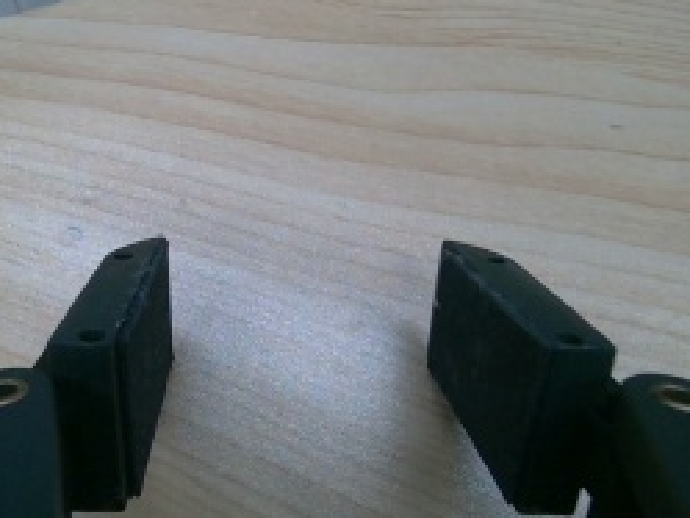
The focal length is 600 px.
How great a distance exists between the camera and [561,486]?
0.247 ft

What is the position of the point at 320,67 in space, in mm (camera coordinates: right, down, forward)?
(-6, -46, 147)

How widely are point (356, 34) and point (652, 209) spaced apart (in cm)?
7.9

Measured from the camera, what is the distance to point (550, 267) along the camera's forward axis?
0.413 ft

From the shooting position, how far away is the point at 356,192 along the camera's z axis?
0.129m

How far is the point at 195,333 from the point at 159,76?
0.068 m

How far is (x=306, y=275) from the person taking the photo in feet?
0.385

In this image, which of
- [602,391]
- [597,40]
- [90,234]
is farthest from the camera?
[597,40]

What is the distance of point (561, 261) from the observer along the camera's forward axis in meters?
0.127

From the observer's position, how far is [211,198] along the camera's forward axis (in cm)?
12.4

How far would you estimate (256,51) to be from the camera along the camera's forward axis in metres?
0.148

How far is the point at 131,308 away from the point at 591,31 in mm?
144

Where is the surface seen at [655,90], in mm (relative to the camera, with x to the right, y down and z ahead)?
(73, -40, 157)

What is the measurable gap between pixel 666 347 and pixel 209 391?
84 mm

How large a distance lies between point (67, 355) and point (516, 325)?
0.052m

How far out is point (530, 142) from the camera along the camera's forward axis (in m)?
0.143

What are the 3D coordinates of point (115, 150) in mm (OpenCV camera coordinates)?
(-50, -24, 127)

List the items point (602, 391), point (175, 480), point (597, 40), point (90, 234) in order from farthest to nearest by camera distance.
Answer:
1. point (597, 40)
2. point (90, 234)
3. point (175, 480)
4. point (602, 391)

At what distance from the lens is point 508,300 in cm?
8.0

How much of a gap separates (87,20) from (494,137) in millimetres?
104

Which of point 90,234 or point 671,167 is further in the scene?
point 671,167

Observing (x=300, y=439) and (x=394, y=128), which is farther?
(x=394, y=128)

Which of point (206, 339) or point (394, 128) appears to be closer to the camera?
point (206, 339)
